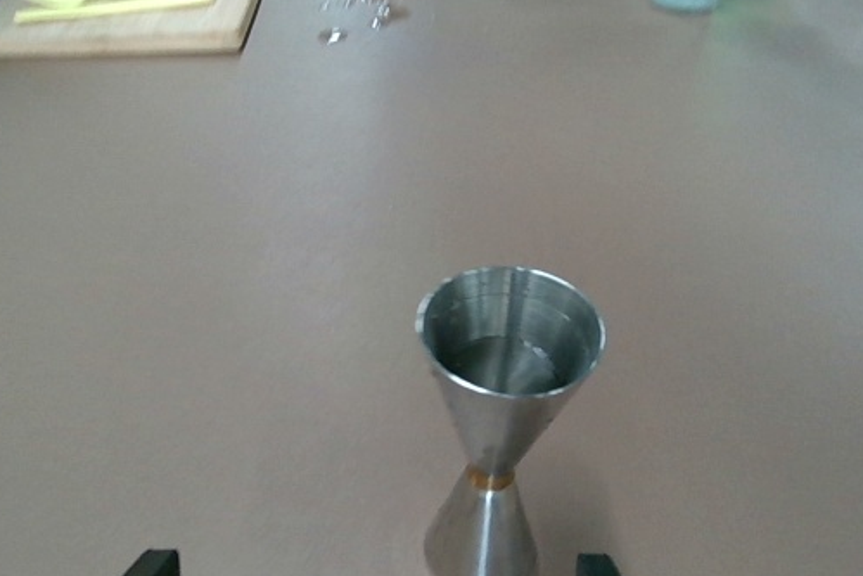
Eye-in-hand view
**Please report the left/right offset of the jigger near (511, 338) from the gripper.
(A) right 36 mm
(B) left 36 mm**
(A) right 36 mm

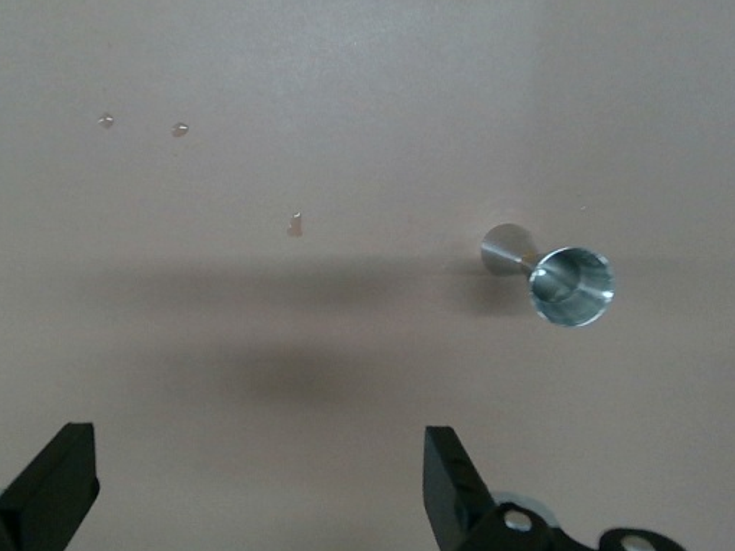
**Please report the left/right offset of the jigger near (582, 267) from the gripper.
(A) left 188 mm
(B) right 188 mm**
(B) right 188 mm

